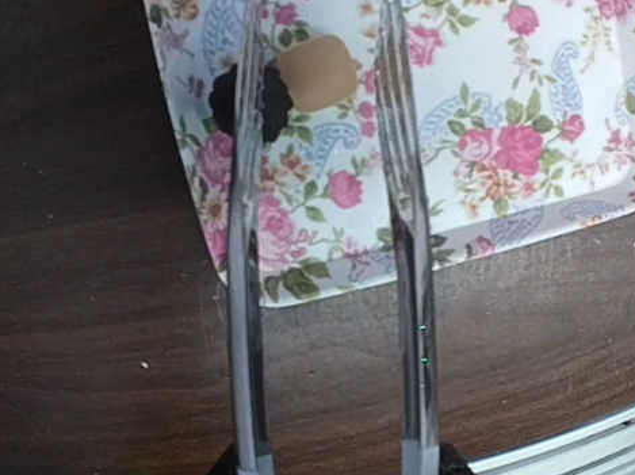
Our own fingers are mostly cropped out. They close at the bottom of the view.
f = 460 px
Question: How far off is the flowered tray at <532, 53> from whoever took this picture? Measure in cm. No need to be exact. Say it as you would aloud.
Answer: eighteen centimetres

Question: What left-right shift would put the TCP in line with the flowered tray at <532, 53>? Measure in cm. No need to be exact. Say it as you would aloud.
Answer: eight centimetres right

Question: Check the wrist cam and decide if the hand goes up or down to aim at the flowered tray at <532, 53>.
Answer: up

